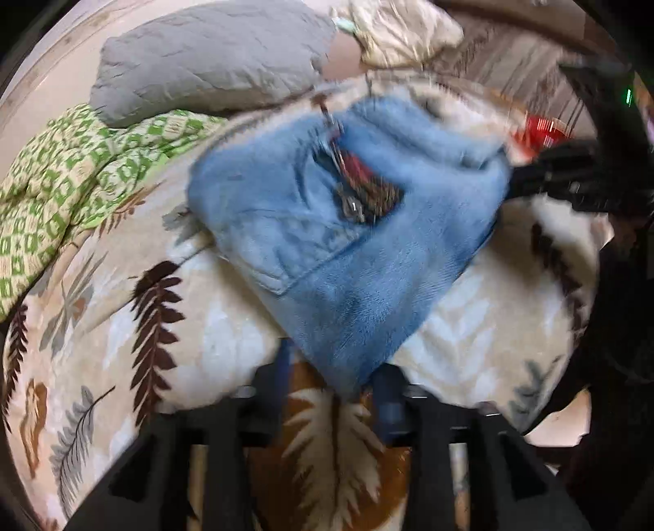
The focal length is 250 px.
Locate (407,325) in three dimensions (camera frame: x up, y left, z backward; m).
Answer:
(-0.020, -0.036, -0.108)

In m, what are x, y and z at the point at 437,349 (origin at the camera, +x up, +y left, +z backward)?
(-0.043, -0.070, -0.144)

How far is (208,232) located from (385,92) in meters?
0.48

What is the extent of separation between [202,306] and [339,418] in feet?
0.43

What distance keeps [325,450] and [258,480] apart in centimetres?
4.6

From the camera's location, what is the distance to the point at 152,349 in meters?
0.16

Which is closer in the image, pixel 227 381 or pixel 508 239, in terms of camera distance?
pixel 227 381

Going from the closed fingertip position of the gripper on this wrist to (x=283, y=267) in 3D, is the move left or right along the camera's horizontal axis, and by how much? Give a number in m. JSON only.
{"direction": "left", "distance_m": 0.022}

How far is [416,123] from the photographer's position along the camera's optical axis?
180 millimetres

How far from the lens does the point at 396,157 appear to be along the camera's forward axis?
15.1 centimetres

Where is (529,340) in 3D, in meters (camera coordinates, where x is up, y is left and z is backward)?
(-0.045, -0.155, -0.141)

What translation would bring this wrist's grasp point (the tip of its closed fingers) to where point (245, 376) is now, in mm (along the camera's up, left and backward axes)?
(-26, 51, -17)

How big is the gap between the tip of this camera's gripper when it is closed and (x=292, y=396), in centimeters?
4.0

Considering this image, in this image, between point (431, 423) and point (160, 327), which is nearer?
point (431, 423)

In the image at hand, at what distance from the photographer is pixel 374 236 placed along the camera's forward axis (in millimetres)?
117

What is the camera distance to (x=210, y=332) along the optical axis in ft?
0.55

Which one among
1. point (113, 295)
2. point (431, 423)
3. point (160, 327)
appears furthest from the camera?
point (113, 295)

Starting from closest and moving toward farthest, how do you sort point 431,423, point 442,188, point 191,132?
point 431,423 < point 442,188 < point 191,132

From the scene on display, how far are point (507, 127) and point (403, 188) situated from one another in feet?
1.44

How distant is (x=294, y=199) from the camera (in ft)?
0.46

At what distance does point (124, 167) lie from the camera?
0.29 meters

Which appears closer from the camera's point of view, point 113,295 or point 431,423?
point 431,423

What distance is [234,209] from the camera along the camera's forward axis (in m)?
0.15

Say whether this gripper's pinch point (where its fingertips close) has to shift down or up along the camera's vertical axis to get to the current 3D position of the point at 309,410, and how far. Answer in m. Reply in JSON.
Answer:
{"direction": "down", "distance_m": 0.041}

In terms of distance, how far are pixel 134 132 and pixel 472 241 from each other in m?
0.56

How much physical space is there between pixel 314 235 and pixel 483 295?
0.13 m

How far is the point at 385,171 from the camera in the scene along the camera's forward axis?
0.14m
